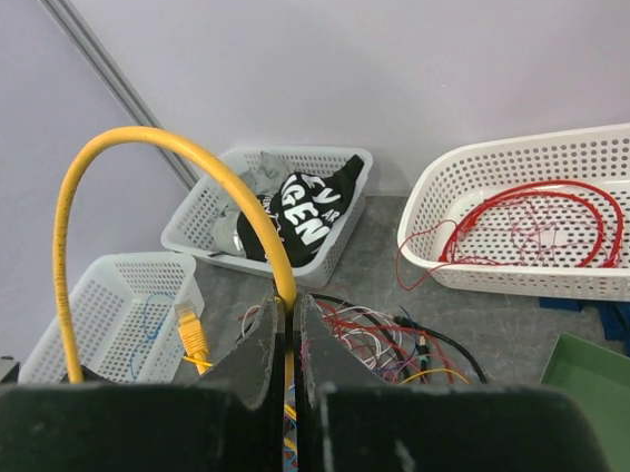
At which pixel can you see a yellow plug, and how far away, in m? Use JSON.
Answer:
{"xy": [190, 333], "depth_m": 0.246}

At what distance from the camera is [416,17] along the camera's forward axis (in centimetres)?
56.5

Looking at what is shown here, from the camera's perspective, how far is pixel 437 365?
571mm

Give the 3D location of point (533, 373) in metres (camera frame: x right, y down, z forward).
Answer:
(0.262, 0.165, 0.527)

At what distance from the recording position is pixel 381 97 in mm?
680

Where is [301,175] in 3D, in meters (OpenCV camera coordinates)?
(-0.022, -0.095, 0.686)

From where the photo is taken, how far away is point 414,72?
2.061 ft

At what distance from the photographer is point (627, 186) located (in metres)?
0.60

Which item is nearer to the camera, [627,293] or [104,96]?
[627,293]

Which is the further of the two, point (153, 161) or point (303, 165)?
point (153, 161)

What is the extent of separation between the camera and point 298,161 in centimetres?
81.5

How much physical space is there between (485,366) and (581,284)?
151 millimetres

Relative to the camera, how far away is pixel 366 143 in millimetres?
764

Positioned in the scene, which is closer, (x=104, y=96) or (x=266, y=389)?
(x=266, y=389)

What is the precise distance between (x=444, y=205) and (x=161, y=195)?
621 mm

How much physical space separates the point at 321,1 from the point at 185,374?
1.962 feet

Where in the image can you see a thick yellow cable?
(122, 135)

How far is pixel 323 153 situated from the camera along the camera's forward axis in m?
0.78

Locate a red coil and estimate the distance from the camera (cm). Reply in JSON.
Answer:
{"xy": [544, 208], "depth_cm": 63.6}

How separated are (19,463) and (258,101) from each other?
2.595ft
